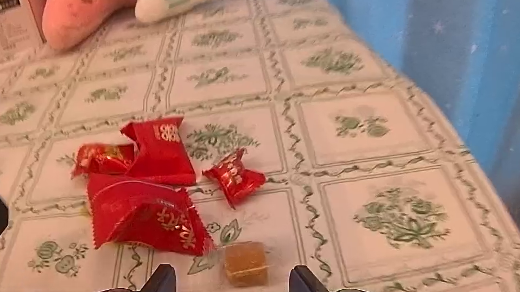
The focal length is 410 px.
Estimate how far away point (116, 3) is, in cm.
49.7
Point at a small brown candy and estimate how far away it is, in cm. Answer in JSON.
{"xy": [246, 266], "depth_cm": 19.6}
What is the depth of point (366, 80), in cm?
31.3
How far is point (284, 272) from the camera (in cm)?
20.2
